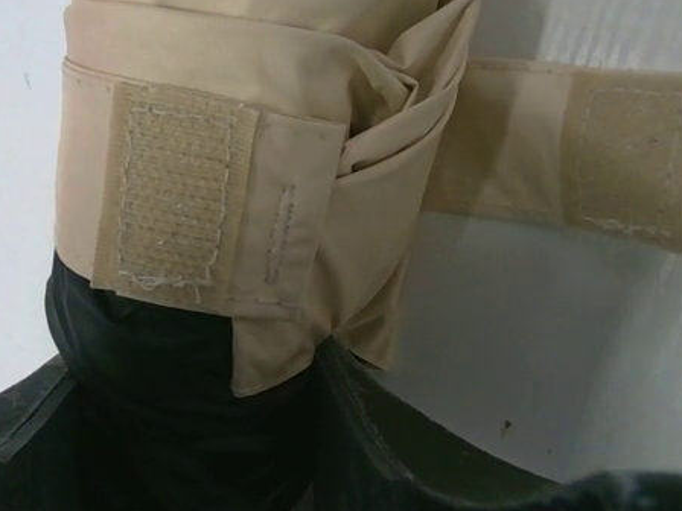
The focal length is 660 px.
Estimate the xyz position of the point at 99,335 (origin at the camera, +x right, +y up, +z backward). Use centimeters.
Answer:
(-3.6, -1.2, -9.4)

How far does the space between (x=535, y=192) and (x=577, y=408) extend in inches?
1.65

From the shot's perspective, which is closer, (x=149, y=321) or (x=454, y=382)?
(x=149, y=321)

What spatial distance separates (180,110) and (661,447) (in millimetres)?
104

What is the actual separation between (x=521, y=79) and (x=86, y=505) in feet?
0.355

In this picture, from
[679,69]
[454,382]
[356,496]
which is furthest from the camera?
[454,382]

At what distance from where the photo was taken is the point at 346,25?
92 mm

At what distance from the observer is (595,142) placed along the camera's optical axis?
122mm

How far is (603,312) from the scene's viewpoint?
0.128m

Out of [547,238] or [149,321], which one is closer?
[149,321]

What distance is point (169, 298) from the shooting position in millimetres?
90

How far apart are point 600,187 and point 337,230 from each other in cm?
5.2

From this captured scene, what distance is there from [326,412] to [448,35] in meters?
0.062

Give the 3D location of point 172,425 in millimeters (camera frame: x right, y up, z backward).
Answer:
(-26, -26, -99)

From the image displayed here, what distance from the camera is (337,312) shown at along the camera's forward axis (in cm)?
10.7

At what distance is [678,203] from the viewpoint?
0.120 metres

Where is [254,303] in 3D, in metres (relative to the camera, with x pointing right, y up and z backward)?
(-0.012, -0.007, -0.093)

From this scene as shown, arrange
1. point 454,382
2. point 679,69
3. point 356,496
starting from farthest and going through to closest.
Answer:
point 454,382
point 679,69
point 356,496

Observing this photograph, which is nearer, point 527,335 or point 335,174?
point 335,174

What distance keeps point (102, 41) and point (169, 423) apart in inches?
2.23

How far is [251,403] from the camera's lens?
0.328 ft

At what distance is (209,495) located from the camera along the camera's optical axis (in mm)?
104

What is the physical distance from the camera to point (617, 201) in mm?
123
